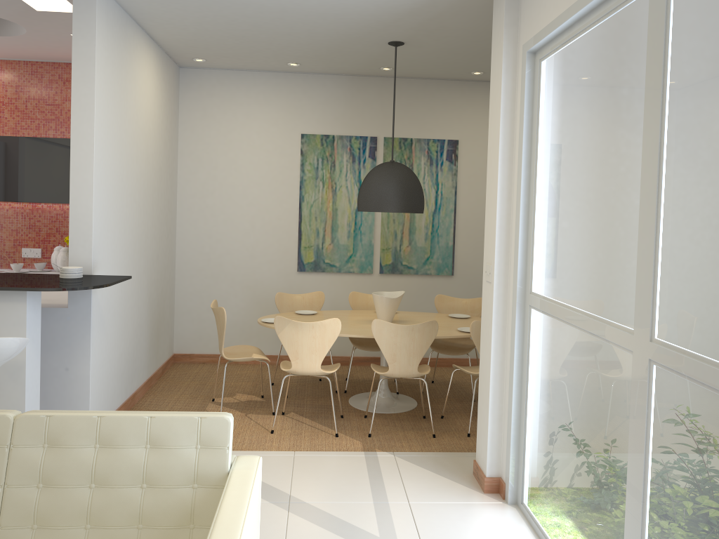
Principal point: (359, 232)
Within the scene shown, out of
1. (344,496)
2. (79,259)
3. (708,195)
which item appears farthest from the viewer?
(79,259)

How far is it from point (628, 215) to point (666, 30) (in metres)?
0.70

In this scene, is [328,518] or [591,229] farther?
[328,518]

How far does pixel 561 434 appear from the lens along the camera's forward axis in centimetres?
308

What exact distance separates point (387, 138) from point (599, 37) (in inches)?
161

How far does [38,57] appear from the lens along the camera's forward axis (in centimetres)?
646

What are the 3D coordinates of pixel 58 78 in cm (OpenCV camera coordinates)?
(-319, -163, 659)

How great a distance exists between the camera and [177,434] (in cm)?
228

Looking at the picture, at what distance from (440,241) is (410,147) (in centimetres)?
108

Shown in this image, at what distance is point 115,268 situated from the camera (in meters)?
4.74

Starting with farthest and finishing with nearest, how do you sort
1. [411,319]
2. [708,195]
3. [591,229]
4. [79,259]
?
[411,319], [79,259], [591,229], [708,195]

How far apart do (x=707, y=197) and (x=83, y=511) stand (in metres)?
2.36

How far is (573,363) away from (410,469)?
1.66m

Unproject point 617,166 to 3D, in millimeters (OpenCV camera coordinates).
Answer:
(1070, -274, 2576)

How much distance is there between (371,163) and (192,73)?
2150 mm

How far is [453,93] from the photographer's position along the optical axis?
686 cm

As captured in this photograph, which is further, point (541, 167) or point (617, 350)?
point (541, 167)

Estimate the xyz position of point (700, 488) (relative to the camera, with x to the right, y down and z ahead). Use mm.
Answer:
(1078, 810, 1965)

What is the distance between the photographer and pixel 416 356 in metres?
4.73

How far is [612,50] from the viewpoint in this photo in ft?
8.70

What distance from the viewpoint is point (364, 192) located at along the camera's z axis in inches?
211

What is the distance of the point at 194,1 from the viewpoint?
4522mm

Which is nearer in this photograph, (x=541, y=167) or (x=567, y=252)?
(x=567, y=252)
